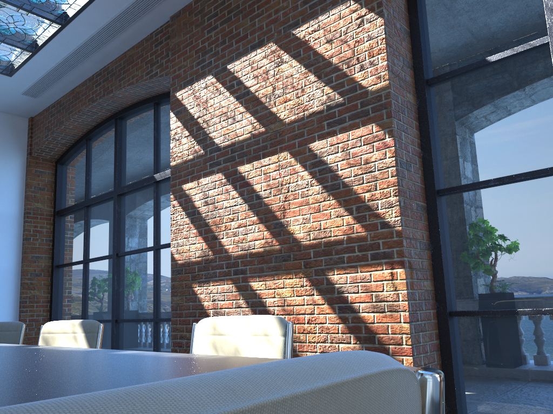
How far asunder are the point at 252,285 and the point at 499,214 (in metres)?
1.88

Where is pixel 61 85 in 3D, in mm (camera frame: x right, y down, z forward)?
(-2880, -1890, 6419)

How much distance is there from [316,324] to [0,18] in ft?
14.8

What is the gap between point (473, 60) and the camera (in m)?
3.28

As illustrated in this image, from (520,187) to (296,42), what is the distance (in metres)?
1.98

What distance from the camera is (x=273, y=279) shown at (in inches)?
145

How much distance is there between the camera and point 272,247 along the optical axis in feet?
12.2

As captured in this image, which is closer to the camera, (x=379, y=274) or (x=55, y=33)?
(x=379, y=274)

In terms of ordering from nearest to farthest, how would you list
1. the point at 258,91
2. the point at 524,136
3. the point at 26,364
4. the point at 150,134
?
1. the point at 26,364
2. the point at 524,136
3. the point at 258,91
4. the point at 150,134

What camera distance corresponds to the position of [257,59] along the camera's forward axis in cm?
405

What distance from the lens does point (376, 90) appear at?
3222mm

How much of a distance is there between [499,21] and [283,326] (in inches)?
107

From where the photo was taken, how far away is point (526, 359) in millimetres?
2885

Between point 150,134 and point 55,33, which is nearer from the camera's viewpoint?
point 55,33

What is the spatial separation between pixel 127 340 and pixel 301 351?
3.16 meters

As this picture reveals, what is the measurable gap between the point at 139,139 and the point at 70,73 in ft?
4.01

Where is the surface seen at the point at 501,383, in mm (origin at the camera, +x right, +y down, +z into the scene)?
(1397, 974, 2966)

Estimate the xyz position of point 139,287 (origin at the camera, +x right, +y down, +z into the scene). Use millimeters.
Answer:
(-1661, 745, 5782)

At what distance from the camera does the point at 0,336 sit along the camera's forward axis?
3.74 m

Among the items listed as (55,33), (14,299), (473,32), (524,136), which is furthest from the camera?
(14,299)

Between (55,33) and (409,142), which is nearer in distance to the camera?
(409,142)

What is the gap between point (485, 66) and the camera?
3.22 meters

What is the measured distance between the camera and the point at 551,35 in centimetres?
220
